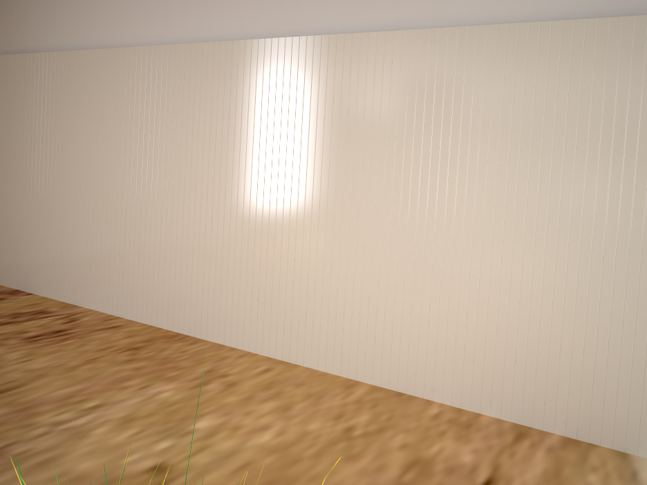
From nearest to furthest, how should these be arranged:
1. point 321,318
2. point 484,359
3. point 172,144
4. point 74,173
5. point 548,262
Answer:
point 548,262
point 484,359
point 321,318
point 172,144
point 74,173

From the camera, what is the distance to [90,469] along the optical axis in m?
2.44

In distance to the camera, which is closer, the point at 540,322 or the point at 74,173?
the point at 540,322

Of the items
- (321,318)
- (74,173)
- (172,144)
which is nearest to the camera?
(321,318)

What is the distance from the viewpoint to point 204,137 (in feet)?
13.0

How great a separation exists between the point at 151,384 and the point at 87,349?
2.35ft

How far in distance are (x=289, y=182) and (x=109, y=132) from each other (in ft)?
5.36

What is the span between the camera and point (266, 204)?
3747 mm

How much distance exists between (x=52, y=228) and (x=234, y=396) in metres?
2.53

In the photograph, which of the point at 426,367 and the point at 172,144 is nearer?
the point at 426,367

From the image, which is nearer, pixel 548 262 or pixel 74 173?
pixel 548 262

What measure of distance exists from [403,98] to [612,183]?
1121 millimetres

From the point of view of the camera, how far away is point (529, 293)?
297 centimetres

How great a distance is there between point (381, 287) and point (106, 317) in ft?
7.23

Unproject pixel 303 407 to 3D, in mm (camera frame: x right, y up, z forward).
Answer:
(-97, -816, 3114)

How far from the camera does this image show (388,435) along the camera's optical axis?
287 centimetres

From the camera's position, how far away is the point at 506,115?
2941mm

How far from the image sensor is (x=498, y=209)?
3.01 meters

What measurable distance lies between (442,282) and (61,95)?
3.32 metres

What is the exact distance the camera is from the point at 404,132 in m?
3.23

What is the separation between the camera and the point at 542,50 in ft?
9.26

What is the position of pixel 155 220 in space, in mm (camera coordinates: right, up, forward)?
(-1163, 158, 4255)

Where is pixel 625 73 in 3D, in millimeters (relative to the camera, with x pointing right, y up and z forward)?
(1344, 750, 2654)
